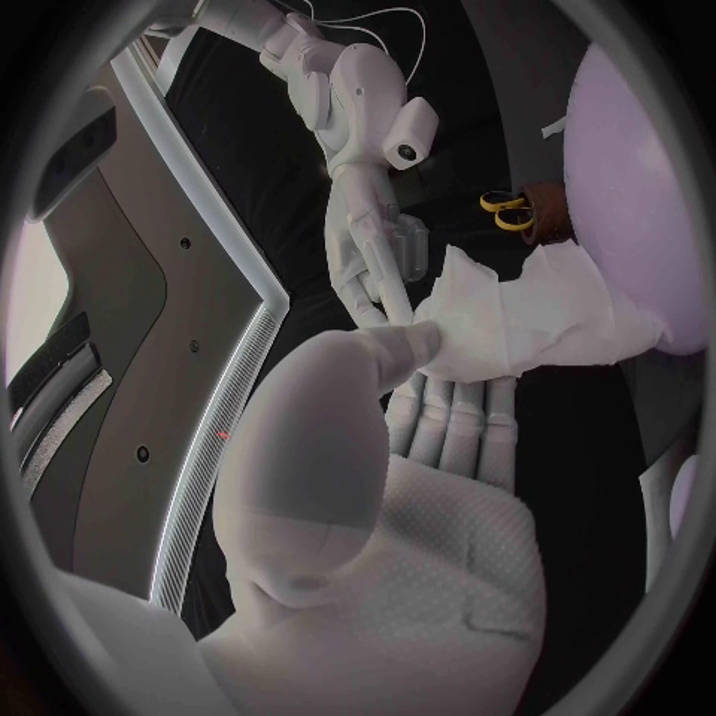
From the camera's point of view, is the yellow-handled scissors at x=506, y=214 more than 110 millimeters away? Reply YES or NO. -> YES
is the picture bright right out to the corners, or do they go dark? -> the corners go dark
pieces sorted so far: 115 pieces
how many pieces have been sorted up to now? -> 115 pieces
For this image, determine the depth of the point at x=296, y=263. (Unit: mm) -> around 1432 millimeters
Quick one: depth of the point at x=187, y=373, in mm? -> around 983 millimeters
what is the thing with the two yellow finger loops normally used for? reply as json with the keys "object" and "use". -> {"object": "scissors", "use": "cutting things like paper or fabric"}
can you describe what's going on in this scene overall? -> a pale robot hand is reaching in from the bottom, with its thumb and fingers around a crumpled white piece of material. another white robot arm and hand come in from the top, near the same material. there's a big smooth purple rounded object on the right and a lit strip along a grey panel on the left.
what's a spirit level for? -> it's for checking whether a surface is perfectly horizontal or vertical.
